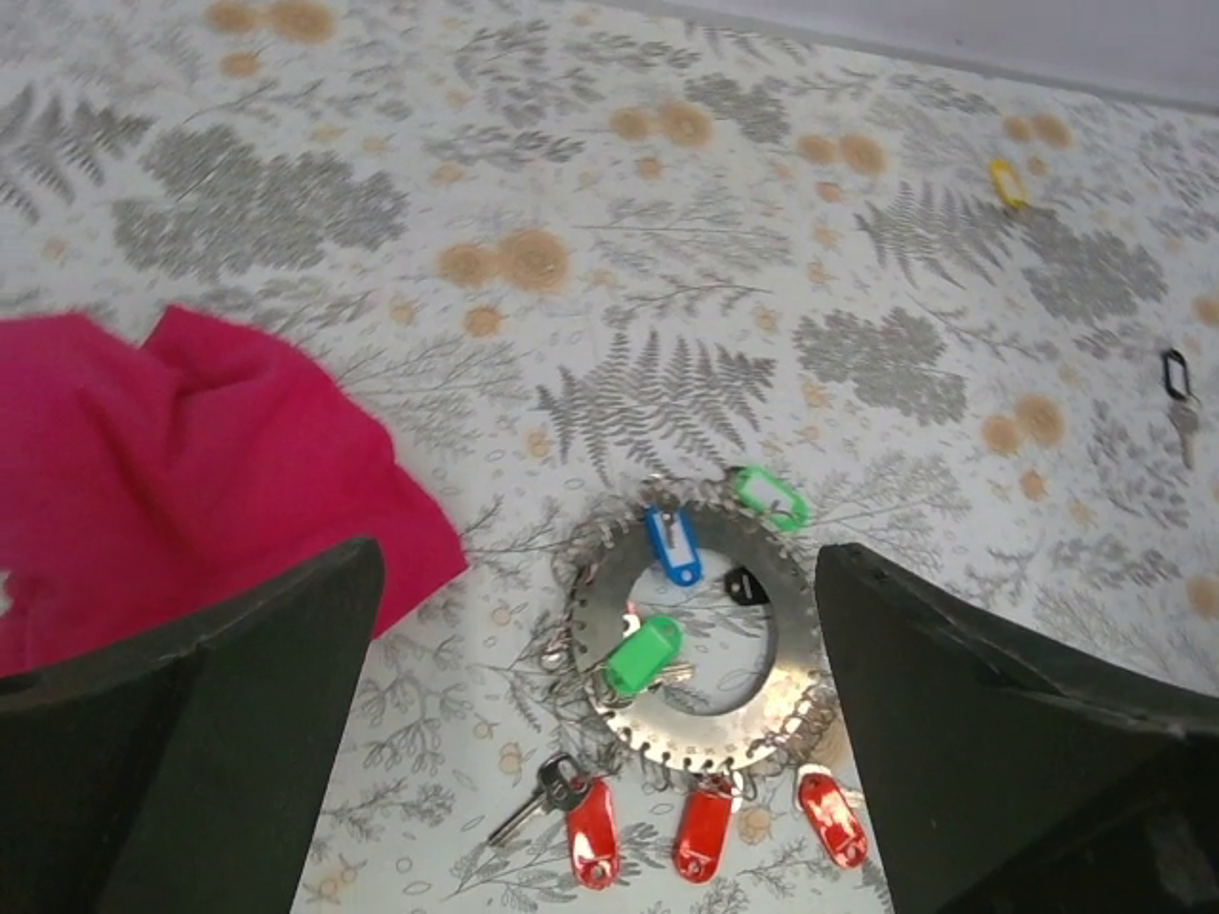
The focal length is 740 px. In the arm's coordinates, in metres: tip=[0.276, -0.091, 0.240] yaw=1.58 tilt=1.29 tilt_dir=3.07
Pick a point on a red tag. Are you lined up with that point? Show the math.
Red tag: pixel (591, 823)
Going straight down, the gripper lands at: (464, 688)
Error right in the picture ≈ 0.063 m
Error up in the picture ≈ -0.060 m
Picture right, in the arm's axes = (cos(yaw), sin(yaw)) = (cos(1.58), sin(1.58)) = (-0.009, 1.000)
Picture up, in the arm's axes = (-sin(yaw), cos(yaw)) = (-1.000, -0.009)
Move = error right * picture right + error up * picture up = 0.063 * (-0.009, 1.000) + (-0.060) * (-1.000, -0.009) = (0.059, 0.064) m
Goal = tip + move = (0.276, -0.091) + (0.059, 0.064) = (0.335, -0.027) m
Distance to move = sqrt(0.059^2 + 0.064^2) = 0.087 m
Lined up (within 0.02 m)? 0.087 >= 0.02, so no
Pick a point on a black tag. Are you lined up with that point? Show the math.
Black tag: pixel (743, 589)
Going straight down, the gripper lands at: (464, 688)
Error right in the picture ≈ 0.148 m
Error up in the picture ≈ 0.057 m
Picture right, in the arm's axes = (cos(yaw), sin(yaw)) = (cos(1.58), sin(1.58)) = (-0.009, 1.000)
Picture up, in the arm's axes = (-sin(yaw), cos(yaw)) = (-1.000, -0.009)
Move = error right * picture right + error up * picture up = 0.148 * (-0.009, 1.000) + 0.057 * (-1.000, -0.009) = (-0.058, 0.147) m
Goal = tip + move = (0.276, -0.091) + (-0.058, 0.147) = (0.218, 0.056) m
Distance to move = sqrt((-0.058)^2 + 0.147^2) = 0.158 m
Lined up (within 0.02 m)? 0.158 >= 0.02, so no
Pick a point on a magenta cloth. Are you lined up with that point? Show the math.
Magenta cloth: pixel (179, 467)
Going straight down, the gripper lands at: (464, 688)
Error right in the picture ≈ -0.127 m
Error up in the picture ≈ 0.076 m
Picture right, in the arm's axes = (cos(yaw), sin(yaw)) = (cos(1.58), sin(1.58)) = (-0.009, 1.000)
Picture up, in the arm's axes = (-sin(yaw), cos(yaw)) = (-1.000, -0.009)
Move = error right * picture right + error up * picture up = -0.127 * (-0.009, 1.000) + 0.076 * (-1.000, -0.009) = (-0.075, -0.128) m
Goal = tip + move = (0.276, -0.091) + (-0.075, -0.128) = (0.201, -0.219) m
Distance to move = sqrt((-0.075)^2 + (-0.128)^2) = 0.148 m
Lined up (within 0.02 m)? 0.148 >= 0.02, so no
